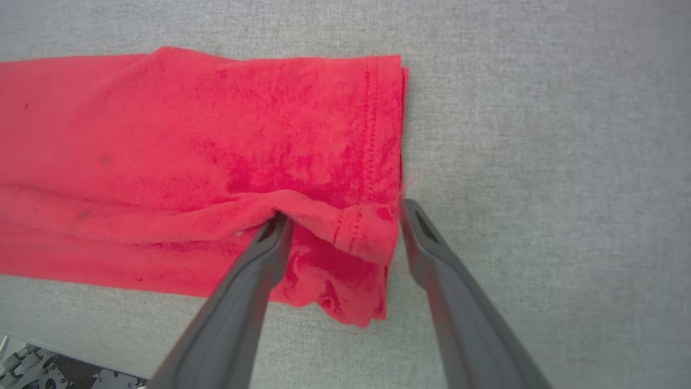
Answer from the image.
Please tell me the depth of the spot at pixel [356, 181] as seen from the camera.
Answer:
13.4 cm
If I'm looking through this camera, how far away is the stitched hem @ [386, 124]?
Answer:
13.2 cm
Along the viewing direction, how far away is the spot at pixel [405, 351]?
Answer:
13.5 cm
